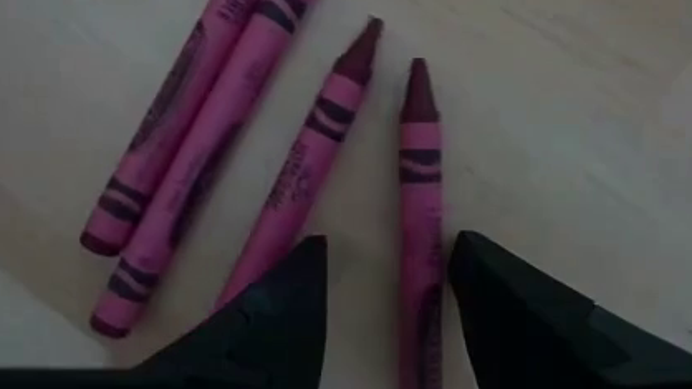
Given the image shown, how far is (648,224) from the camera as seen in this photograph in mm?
105

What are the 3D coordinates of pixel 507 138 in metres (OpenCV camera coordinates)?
(0.031, -0.011, 0.104)

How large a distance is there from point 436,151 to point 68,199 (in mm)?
73

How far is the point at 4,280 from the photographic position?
11.0 centimetres

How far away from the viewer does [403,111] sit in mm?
100

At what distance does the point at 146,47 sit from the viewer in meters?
0.104

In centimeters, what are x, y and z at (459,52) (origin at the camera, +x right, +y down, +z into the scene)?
(2.2, -2.8, 10.2)

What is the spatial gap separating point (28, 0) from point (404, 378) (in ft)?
0.343

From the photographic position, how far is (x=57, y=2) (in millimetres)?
104

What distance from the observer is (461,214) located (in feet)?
0.346

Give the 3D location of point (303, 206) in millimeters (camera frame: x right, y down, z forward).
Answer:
(-8, 2, 101)

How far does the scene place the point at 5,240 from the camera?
109 mm

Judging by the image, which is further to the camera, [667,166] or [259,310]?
[667,166]

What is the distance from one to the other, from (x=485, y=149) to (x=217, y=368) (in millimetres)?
68

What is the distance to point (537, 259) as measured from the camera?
10.6cm

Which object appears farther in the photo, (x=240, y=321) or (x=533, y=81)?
(x=533, y=81)

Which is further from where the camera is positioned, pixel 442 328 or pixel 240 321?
pixel 442 328

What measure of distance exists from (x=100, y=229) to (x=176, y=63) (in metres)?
0.035

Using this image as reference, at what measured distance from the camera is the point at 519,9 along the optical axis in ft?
0.332

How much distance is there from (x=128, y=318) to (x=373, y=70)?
67mm

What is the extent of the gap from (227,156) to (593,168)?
0.072m
